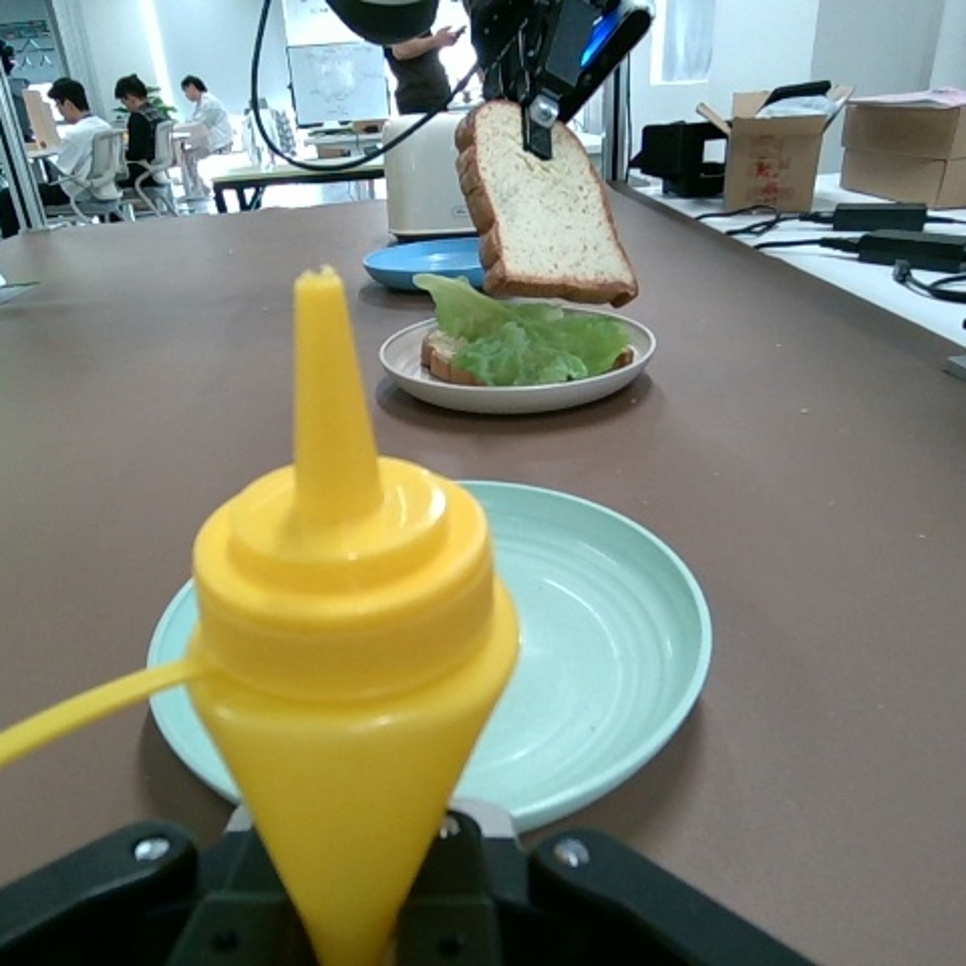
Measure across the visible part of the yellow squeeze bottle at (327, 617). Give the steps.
Actual size: about 3.9 cm
Endpoints: (194, 565), (503, 687)
Size in the image = sqrt((503 - 194)^2 + (687 - 565)^2) = 332 px
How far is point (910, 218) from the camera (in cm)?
103.3
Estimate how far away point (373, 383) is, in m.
0.579
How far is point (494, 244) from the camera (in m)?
0.513
